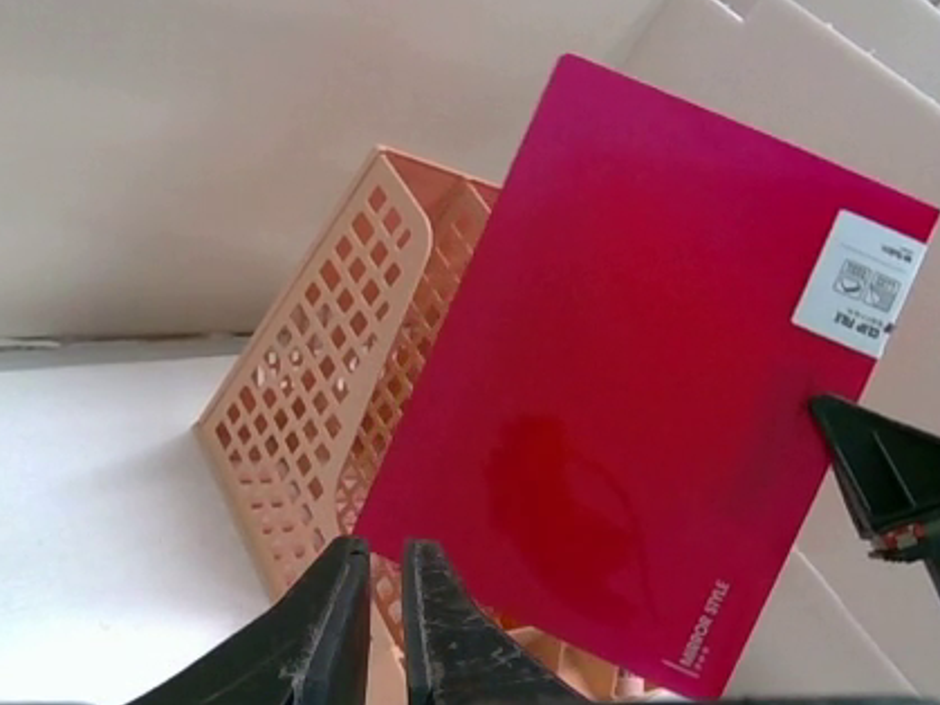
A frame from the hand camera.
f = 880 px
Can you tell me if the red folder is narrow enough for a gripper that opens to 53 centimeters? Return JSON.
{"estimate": true}
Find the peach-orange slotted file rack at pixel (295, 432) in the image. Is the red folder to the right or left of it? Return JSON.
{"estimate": "right"}
